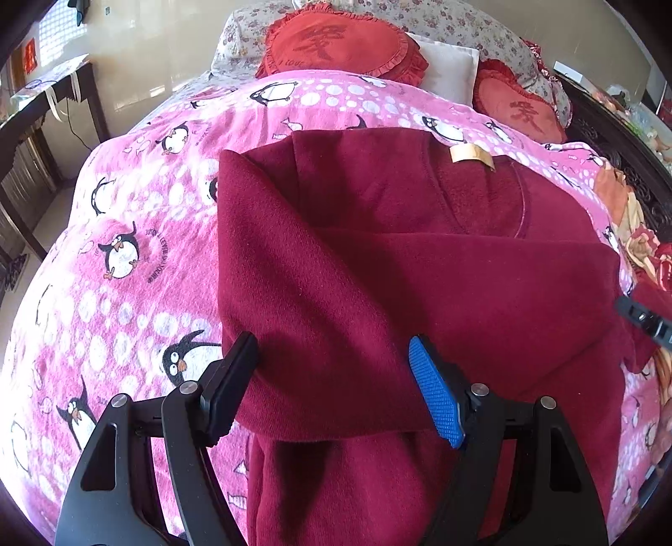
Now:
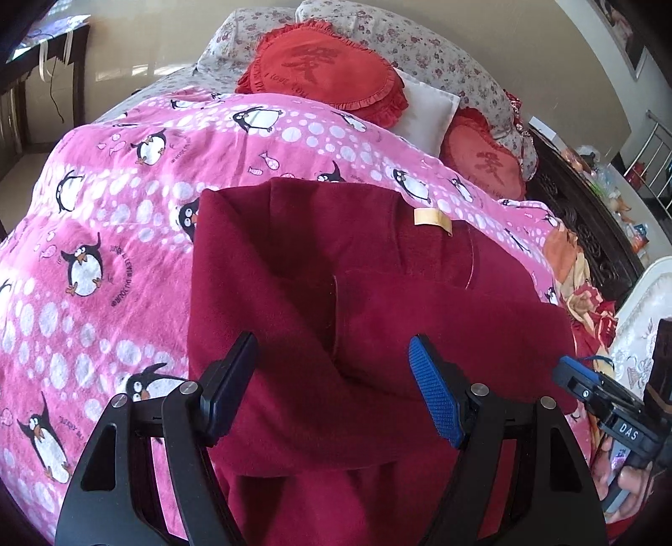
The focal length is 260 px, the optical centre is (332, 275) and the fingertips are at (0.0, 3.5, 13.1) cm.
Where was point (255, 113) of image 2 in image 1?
[271, 89]
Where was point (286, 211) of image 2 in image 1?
[313, 161]
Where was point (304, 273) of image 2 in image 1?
[342, 220]
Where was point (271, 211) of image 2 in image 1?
[297, 164]
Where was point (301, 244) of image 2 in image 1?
[333, 191]
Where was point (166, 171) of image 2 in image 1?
[192, 154]
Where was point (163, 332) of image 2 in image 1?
[200, 299]
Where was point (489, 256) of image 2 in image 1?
[540, 191]
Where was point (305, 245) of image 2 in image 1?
[338, 193]
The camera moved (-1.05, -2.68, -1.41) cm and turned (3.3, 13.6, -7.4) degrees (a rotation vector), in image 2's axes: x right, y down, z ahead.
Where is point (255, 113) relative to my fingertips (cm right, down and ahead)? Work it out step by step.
In image 1: (271, 89)
Lens distortion: too large to triangulate
Estimated depth ≈ 23.2 cm
Right of the camera ≈ -8.3 cm
Down from the camera ≈ -17.4 cm
Offset = (right, down, depth) - fingertips = (-8.3, -17.4, 23.2) - (0.0, 3.5, 13.1) = (-8.3, -20.9, 10.1) cm
Between the fingers? no
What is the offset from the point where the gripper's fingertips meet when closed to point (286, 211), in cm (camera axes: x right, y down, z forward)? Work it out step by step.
In image 1: (313, 161)
Lens distortion: too large to triangulate
Estimated depth ≈ 17.7 cm
Right of the camera ≈ -3.2 cm
Down from the camera ≈ -4.5 cm
Offset = (right, down, depth) - fingertips = (-3.2, -4.5, 17.7) - (0.0, 3.5, 13.1) = (-3.2, -8.0, 4.6) cm
Between the fingers? no
